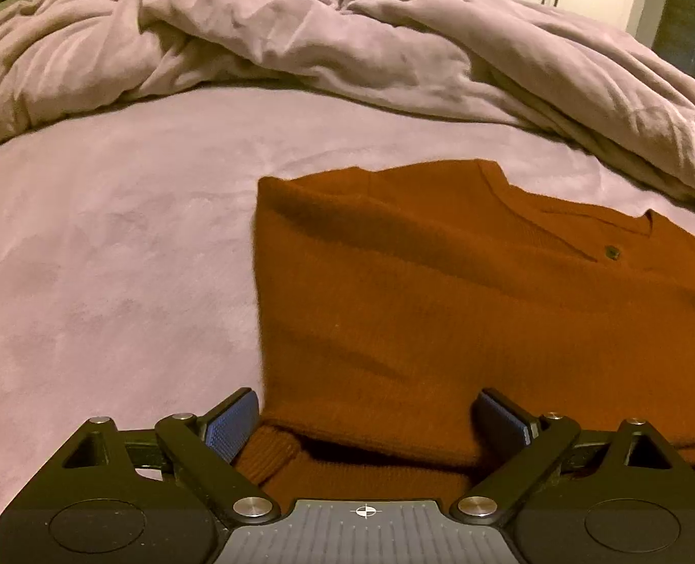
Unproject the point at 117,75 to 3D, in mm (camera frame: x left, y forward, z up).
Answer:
(310, 387, 282)

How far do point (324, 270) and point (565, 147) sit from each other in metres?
0.353

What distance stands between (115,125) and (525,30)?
1.638 feet

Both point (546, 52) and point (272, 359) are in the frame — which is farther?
point (546, 52)

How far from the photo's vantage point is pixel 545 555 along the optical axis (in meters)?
0.042

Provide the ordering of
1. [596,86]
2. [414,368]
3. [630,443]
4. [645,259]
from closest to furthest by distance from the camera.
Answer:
[630,443], [414,368], [645,259], [596,86]

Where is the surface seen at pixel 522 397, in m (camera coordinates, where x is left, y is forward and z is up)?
(-0.074, 0.143, -0.048)

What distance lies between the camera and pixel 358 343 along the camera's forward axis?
0.163m

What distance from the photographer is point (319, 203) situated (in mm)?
211

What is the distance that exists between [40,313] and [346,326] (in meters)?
0.192

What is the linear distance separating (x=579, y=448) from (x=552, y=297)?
0.130m

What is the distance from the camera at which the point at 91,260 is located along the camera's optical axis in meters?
0.212

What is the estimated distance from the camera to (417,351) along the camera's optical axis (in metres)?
0.163

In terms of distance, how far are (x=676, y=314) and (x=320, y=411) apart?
0.779 feet

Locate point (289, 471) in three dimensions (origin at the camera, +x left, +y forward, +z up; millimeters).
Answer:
(23, 130, -71)

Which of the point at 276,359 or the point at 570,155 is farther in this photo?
the point at 570,155

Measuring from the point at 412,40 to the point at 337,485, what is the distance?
44.7 cm

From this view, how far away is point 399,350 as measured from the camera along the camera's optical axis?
163mm

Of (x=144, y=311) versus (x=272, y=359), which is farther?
(x=144, y=311)

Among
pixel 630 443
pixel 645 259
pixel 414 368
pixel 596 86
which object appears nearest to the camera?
pixel 630 443

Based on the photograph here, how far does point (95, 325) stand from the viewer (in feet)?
0.586

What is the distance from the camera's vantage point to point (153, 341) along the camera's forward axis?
0.176m

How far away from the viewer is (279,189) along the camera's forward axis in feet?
0.720
